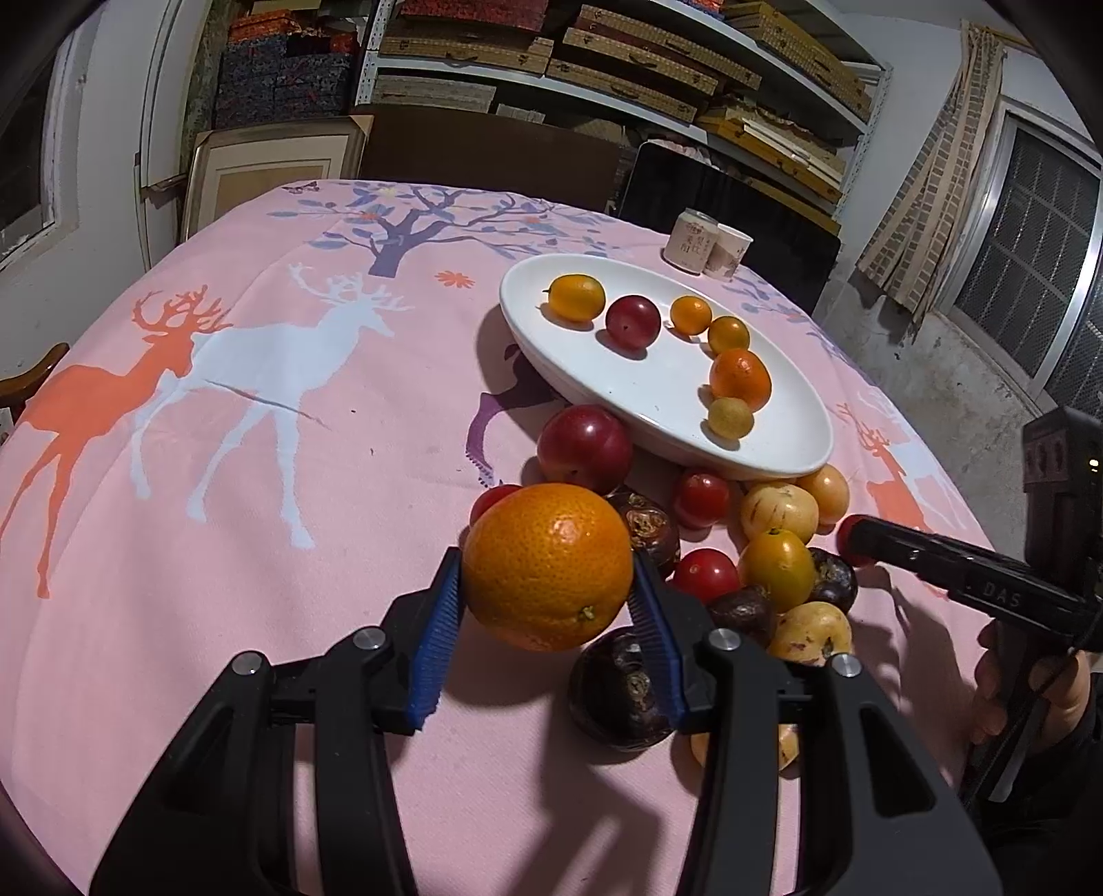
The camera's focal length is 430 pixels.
Before I do anything, I need to know how wide the orange at [545, 579] is.
44 millimetres
What's the distance from my viewpoint to the dark purple fruit at [836, 583]?
168 millimetres
The orange at [545, 579] vs the white plate, which is nearer the lens?
the orange
